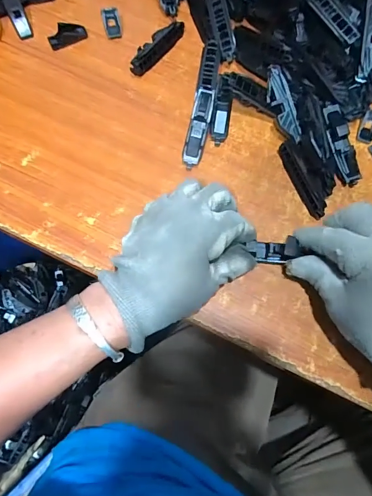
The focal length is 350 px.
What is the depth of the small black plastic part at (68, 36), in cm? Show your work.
Endpoints: (48, 41), (84, 27)
Actual size ≈ 4.3 cm
Apparent size = sqrt((84 - 48)^2 + (41 - 27)^2) = 39 px
Distance from the camera = focal length * actual size / apparent size = 350 * 4.3 / 39 = 38.6 cm
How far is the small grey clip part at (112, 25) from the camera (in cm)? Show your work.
Endpoints: (108, 8), (115, 39)
Actual size ≈ 3.5 cm
Apparent size = sqrt((115 - 108)^2 + (39 - 8)^2) = 32 px
Distance from the camera = focal length * actual size / apparent size = 350 * 3.5 / 32 = 38.3 cm
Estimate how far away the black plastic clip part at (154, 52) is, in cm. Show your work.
Endpoints: (130, 72), (183, 22)
Actual size ≈ 7.8 cm
Apparent size = sqrt((183 - 130)^2 + (72 - 22)^2) = 73 px
Distance from the camera = focal length * actual size / apparent size = 350 * 7.8 / 73 = 37.4 cm
